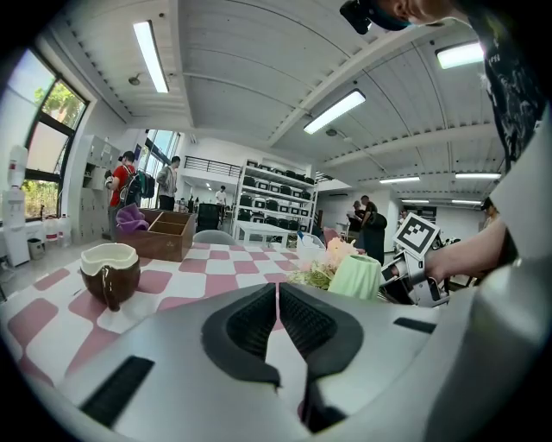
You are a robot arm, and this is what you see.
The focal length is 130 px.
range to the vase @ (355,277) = 10.2 cm
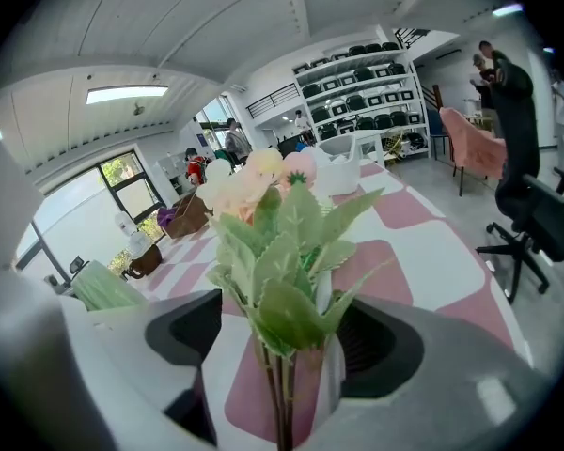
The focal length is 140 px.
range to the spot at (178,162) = 257.6 cm
